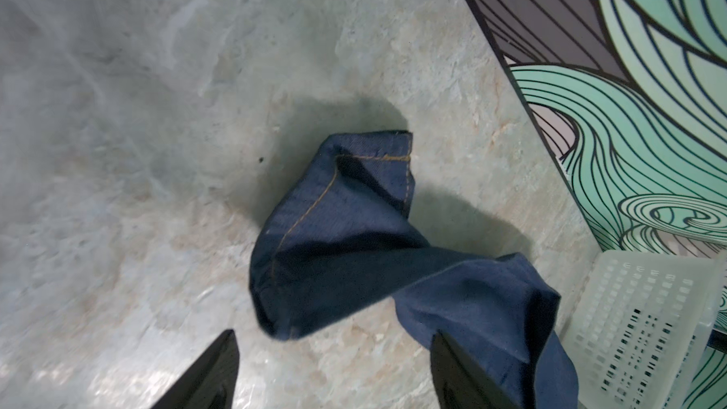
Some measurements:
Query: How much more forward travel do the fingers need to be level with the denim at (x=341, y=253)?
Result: Something like 6.0cm.
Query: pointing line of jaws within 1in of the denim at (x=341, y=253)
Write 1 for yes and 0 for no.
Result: 1
